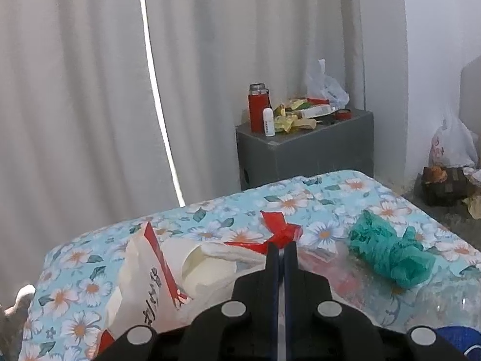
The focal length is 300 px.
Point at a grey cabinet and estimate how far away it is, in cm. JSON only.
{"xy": [305, 150], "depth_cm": 110.3}
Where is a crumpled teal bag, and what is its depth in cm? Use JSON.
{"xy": [388, 253], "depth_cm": 30.7}
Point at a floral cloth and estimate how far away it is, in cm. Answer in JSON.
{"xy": [359, 189], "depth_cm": 53.8}
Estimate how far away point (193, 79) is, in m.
1.044
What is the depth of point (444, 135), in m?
1.403
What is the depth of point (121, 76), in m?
0.883
